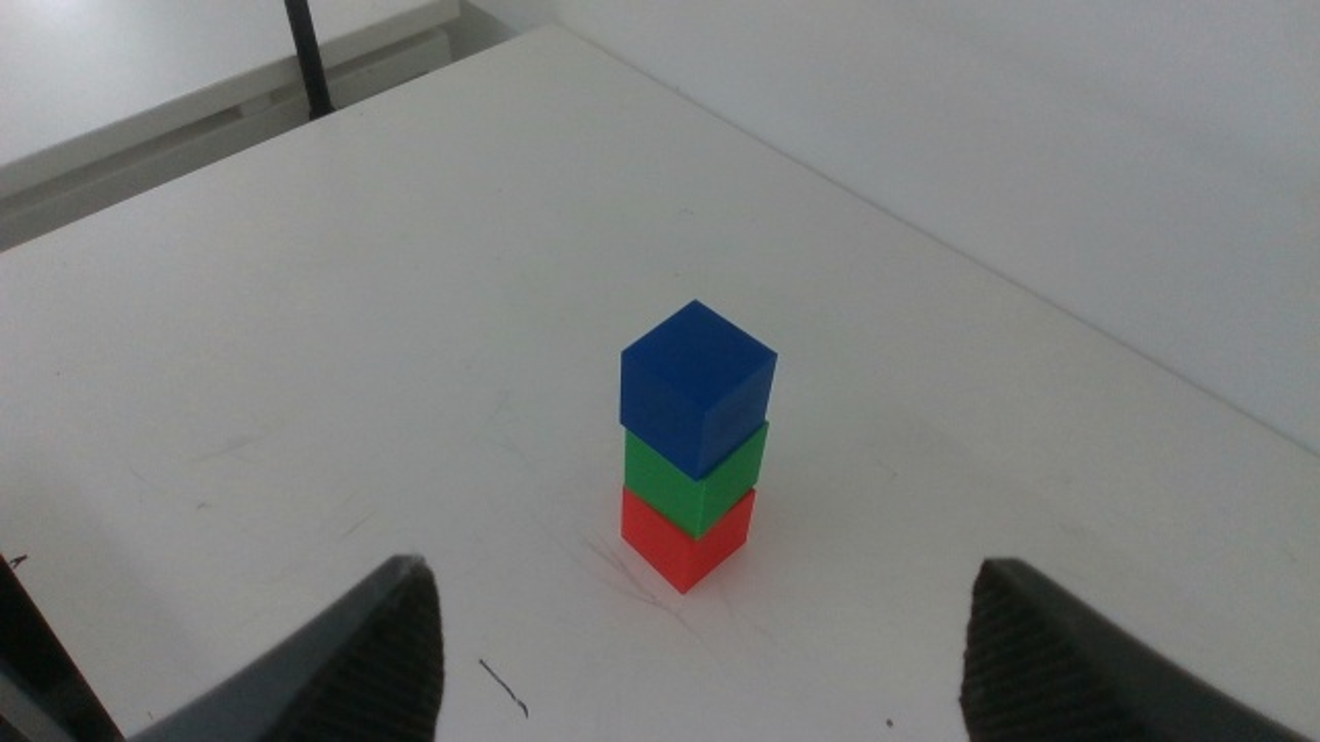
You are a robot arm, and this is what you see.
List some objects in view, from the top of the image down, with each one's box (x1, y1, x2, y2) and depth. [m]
- blue cube: [621, 301, 778, 480], 0.398 m
- green cube: [625, 423, 767, 538], 0.444 m
- red cube: [621, 486, 755, 594], 0.481 m

